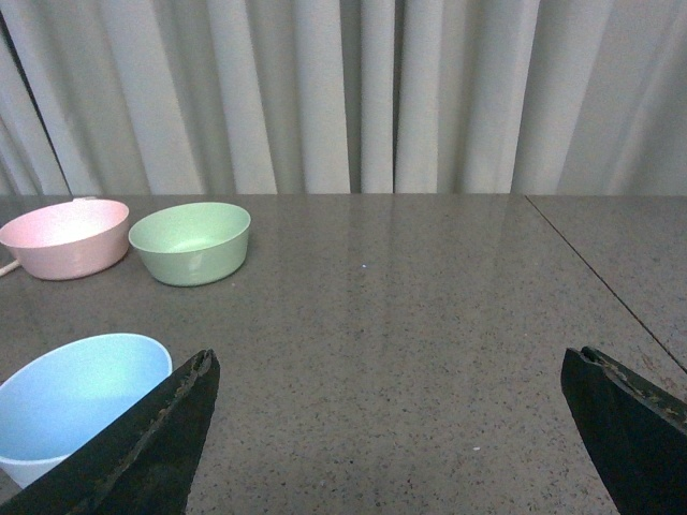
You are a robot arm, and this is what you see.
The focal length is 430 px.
I need to know whether the pink bowl at (56, 251) is less than 200 mm from the hand's fingertips.
[a] Yes
[b] No
[b]
Need depth of the green bowl at (204, 258) from the camera.
[a] 394 mm
[b] 150 mm
[c] 640 mm
[d] 243 mm
[a]
Which way to the green bowl at (204, 258) from the tool tip, left or right?
[a] left
[b] right
[a]
